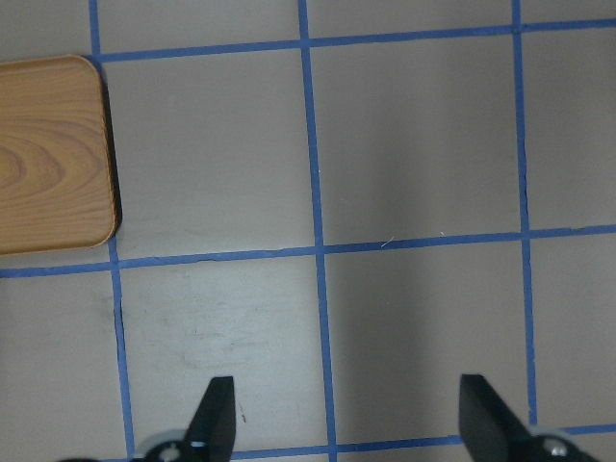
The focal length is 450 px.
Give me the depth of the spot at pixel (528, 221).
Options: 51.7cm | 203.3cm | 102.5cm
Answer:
51.7cm
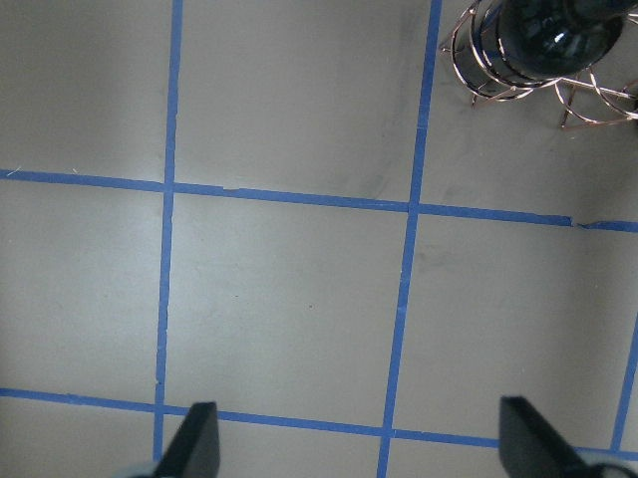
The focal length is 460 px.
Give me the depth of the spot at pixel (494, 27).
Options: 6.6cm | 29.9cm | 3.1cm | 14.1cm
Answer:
29.9cm
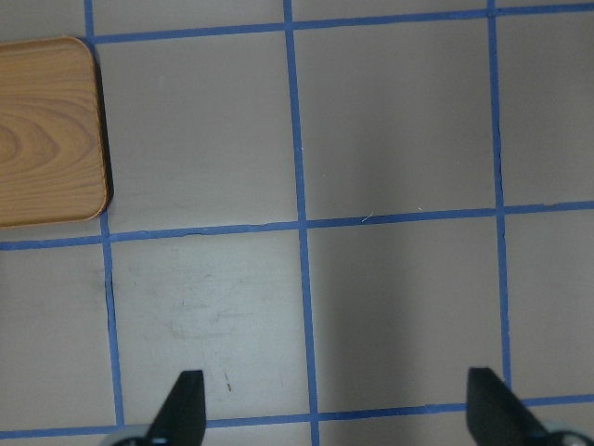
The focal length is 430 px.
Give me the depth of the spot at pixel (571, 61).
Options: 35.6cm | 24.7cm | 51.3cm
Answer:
51.3cm
